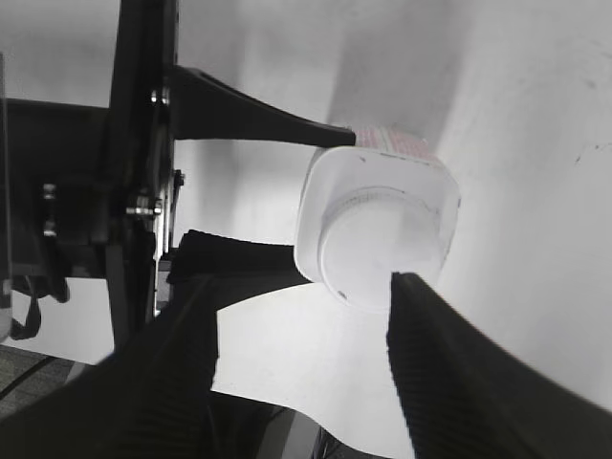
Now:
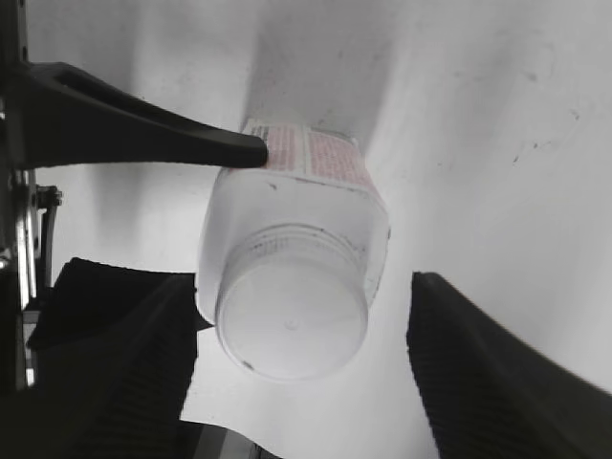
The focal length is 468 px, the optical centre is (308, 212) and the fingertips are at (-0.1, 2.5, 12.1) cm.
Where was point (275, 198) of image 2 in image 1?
[365, 168]
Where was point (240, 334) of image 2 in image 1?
[337, 268]
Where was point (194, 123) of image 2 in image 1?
[295, 116]
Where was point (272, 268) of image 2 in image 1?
[364, 214]
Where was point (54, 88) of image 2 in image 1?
[202, 79]
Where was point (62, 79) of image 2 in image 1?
[204, 76]
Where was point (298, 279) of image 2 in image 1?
[386, 222]
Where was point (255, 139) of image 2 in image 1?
[345, 127]
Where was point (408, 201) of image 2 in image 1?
[474, 200]
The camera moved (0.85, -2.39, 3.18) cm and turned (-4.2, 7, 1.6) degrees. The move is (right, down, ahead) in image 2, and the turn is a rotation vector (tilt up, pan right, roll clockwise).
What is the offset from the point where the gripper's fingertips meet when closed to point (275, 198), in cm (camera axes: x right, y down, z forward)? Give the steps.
In image 1: (365, 168)
Lens distortion: small
Without the rotation = (365, 168) rotated by (4.2, -7, -1.6) degrees = (306, 133)
Parallax in y = 133 - 198 = -65 px
Pixels from centre = 133 - 212 = -79 px
Depth = (focal length * move down - pixels from centre * move ahead) / parallax = (468 * (-2.39) - (-79) * 3.18) / (-65) = (-1118.52 - (-251.22)) / (-65) = -867.3 / (-65) = 13.3 cm
Right of the camera = (x - centre x) * depth / focal length = (275 - 308) * 13.3 / 468 = -0.9 cm
Down from the camera = (y - centre y) * depth / focal length = (198 - 212) * 13.3 / 468 = -0.4 cm
From the fingertips = (right, down, depth) - fingertips = (-0.9, -0.4, 13.3) - (-0.1, 2.5, 12.1) = (-0.8, -2.9, 1.2) cm
If I closed now, would that point be between the fingertips? no
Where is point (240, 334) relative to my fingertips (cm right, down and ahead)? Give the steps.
In image 1: (337, 268)
Lens distortion: small
Without the rotation = (337, 268) rotated by (4.2, -7, -1.6) degrees = (281, 233)
Parallax in y = 233 - 334 = -101 px
Pixels from centre = 233 - 212 = 21 px
Depth = (focal length * move down - pixels from centre * move ahead) / parallax = (468 * (-2.39) - 21 * 3.18) / (-101) = (-1118.52 - 66.78) / (-101) = -1185.3 / (-101) = 11.7 cm
Right of the camera = (x - centre x) * depth / focal length = (240 - 308) * 11.7 / 468 = -1.7 cm
Down from the camera = (y - centre y) * depth / focal length = (334 - 212) * 11.7 / 468 = 3.0 cm
From the fingertips = (right, down, depth) - fingertips = (-1.7, 3.0, 11.7) - (-0.1, 2.5, 12.1) = (-1.6, 0.5, -0.4) cm
If I closed now, would that point be between the fingertips? yes
